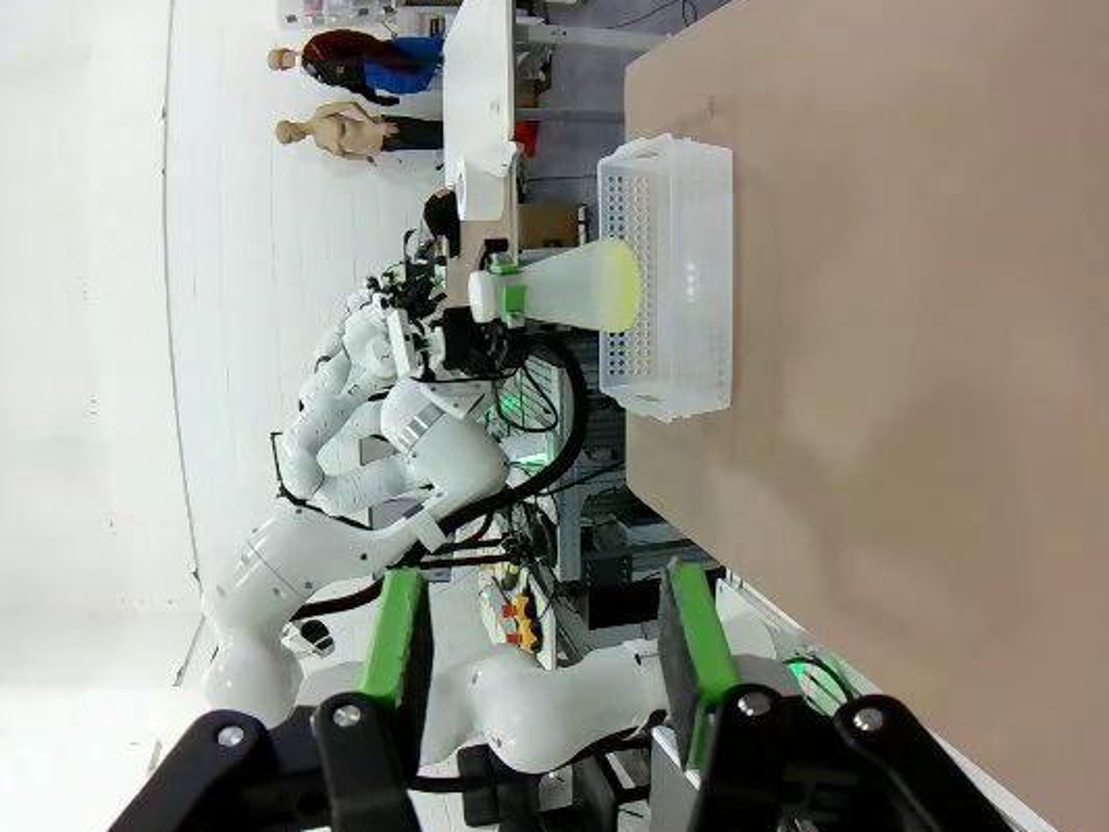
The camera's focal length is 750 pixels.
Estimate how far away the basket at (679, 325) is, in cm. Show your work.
True span ≈ 27.9 cm
Opposite edges: (664, 136), (668, 419)
Apparent span = sqrt((668 - 664)^2 + (419 - 136)^2) = 283 px
Distance = focal length * true span / apparent span = 750 * 27.9 / 283 = 73.9 cm
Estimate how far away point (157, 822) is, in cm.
8.2
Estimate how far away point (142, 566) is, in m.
4.164
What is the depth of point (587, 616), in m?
2.395
